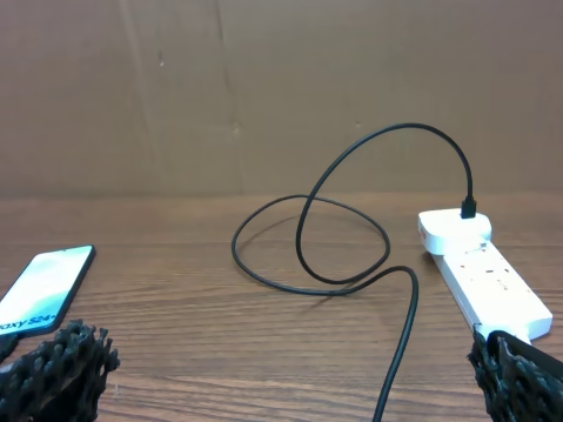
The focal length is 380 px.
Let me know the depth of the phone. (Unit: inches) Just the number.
15.3

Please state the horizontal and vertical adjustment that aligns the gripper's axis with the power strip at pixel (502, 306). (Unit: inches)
right 6.8, then down 5.5

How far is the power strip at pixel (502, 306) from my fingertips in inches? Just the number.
11.5

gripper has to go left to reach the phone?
yes

